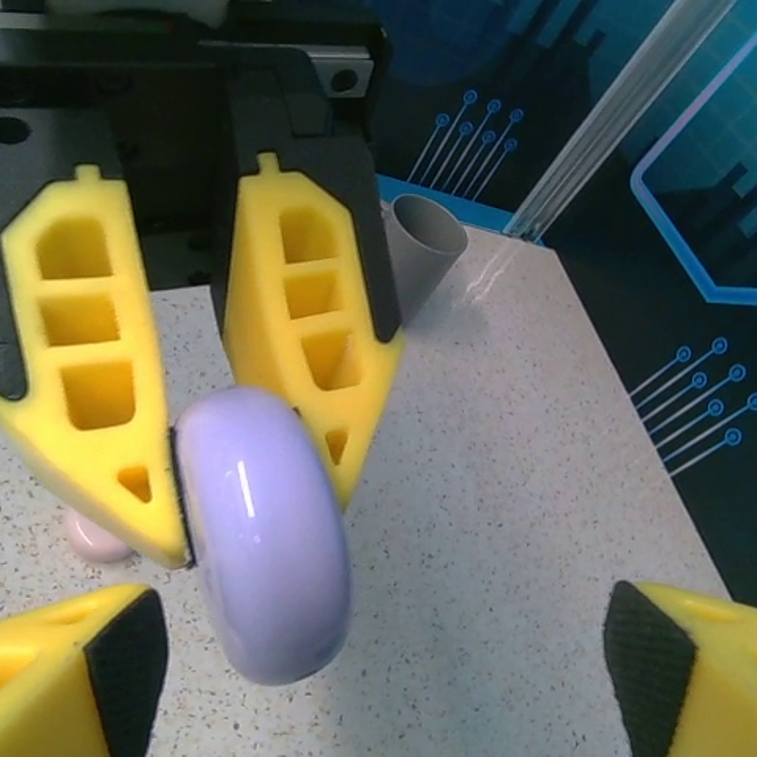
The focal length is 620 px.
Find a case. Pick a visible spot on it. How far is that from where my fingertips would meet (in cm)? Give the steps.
Where the fingertips would meet: pixel (385, 614), depth: about 9.3 cm
Case: pixel (264, 536), depth: about 8.5 cm
Ahead = object depth - fingertip depth = 8.5 - 9.3 = -0.8 cm
Right of the fingertips: about -1.7 cm
Down from the fingertips: about -1.4 cm
Straight-line distance = sqrt(ahead^2 + right^2 + down^2) = sqrt((-0.8)^2 + (-1.7)^2 + (-1.4)^2) = 2.3 cm
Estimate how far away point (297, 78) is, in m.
0.116
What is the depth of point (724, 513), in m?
0.639
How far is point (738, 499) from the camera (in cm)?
62.8
